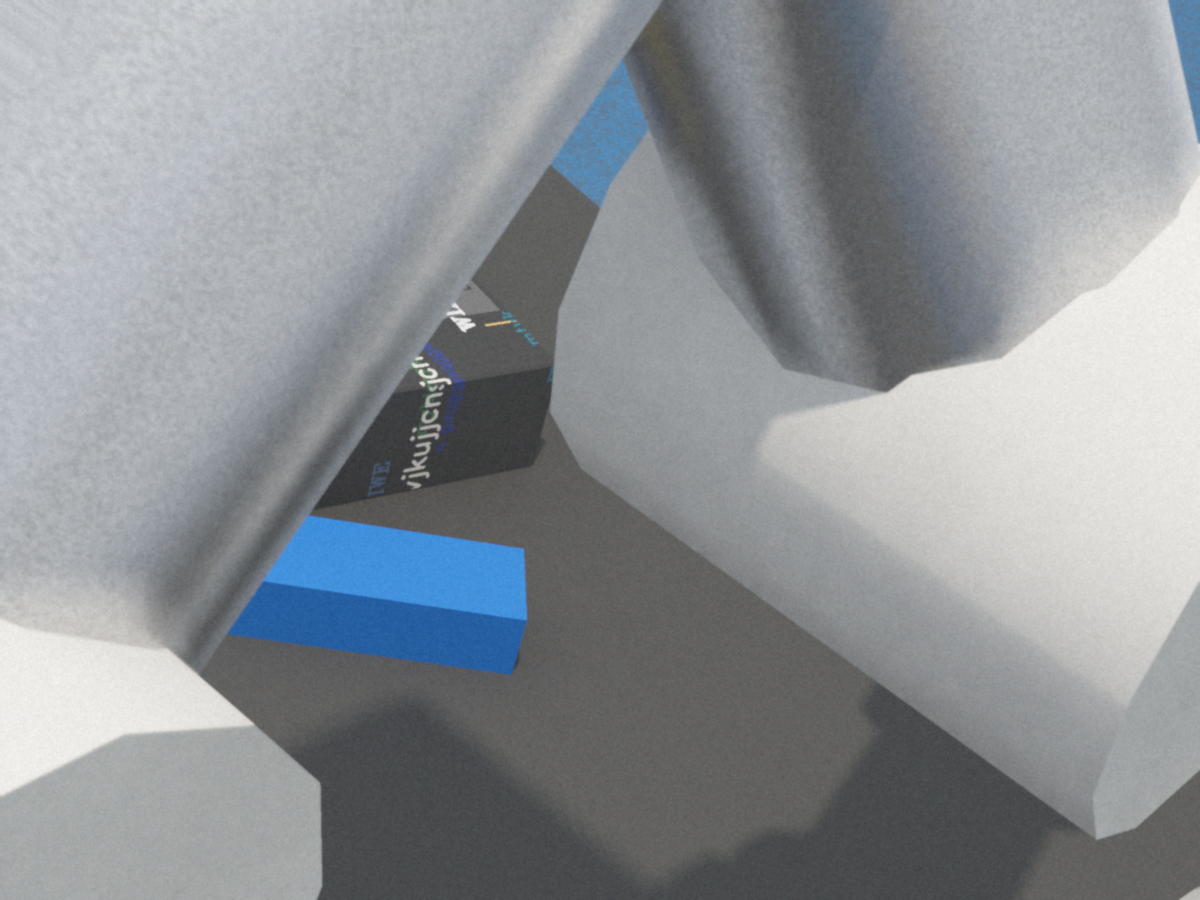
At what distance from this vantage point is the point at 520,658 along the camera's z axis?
1.919ft

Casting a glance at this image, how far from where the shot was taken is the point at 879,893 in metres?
0.54

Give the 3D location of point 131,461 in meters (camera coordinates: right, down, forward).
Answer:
(-0.045, 0.001, 0.211)

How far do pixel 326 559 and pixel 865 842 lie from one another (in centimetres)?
15.7

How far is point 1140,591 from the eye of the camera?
0.26 meters

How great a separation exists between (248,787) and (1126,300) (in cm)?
12.0

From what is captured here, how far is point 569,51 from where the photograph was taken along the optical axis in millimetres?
223

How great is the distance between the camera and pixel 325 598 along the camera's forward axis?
0.56 meters

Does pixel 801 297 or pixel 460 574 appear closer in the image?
pixel 801 297

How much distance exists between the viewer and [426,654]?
57.3 cm

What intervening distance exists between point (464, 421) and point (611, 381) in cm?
32.9

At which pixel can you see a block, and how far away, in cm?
(393, 596), 56.3 cm

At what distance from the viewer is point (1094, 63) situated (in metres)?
0.26

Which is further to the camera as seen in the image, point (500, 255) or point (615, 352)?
point (500, 255)

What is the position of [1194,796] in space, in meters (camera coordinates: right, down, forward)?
(0.165, 0.096, 0.605)

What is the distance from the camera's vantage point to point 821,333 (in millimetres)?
274

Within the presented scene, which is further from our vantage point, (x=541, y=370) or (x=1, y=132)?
(x=541, y=370)

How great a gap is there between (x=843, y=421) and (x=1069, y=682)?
0.04m
